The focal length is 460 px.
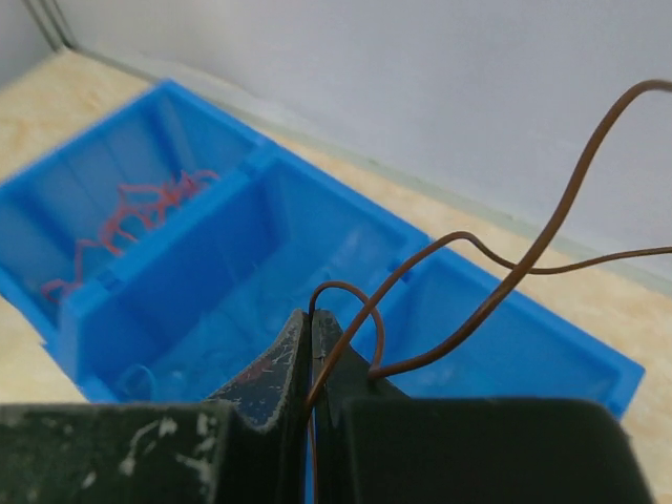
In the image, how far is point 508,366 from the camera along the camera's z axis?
0.340 m

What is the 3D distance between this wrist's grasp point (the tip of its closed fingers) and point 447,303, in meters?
0.211

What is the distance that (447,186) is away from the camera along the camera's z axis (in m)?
0.514

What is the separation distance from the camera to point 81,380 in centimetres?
32.6

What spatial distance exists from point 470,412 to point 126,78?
0.705 m

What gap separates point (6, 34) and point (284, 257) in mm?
557

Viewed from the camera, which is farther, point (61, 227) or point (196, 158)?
point (196, 158)

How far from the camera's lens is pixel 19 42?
0.650 metres

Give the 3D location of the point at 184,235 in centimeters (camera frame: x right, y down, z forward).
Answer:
(-11.2, -1.2, 33.4)

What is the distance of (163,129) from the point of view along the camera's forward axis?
0.451 m

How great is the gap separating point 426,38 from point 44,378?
449 mm

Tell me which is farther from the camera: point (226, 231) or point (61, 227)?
point (61, 227)

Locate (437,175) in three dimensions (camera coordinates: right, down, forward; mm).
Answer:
(114, -86, 515)

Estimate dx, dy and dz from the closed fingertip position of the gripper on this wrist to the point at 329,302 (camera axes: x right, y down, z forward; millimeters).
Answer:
(1, 25, 268)

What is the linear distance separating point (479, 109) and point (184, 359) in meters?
0.351

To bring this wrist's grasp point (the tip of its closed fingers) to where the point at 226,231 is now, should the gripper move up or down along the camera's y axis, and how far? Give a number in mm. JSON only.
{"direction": "up", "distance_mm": 38}

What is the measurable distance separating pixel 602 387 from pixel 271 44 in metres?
0.453

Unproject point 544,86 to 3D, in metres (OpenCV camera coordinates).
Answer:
(0.172, -0.136, 0.376)

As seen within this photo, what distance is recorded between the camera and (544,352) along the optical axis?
0.302 meters

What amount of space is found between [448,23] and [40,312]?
0.413 metres

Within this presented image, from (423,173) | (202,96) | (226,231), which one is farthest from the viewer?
(202,96)

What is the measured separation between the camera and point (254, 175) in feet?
1.191

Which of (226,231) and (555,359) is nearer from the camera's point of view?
(555,359)

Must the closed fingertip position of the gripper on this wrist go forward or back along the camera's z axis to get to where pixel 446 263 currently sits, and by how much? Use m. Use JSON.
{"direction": "forward", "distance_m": 0.164}

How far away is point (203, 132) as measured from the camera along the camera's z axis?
43.2cm

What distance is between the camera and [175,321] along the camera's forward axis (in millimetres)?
380

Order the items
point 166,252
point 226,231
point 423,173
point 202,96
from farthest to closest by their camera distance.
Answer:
point 202,96 → point 423,173 → point 226,231 → point 166,252
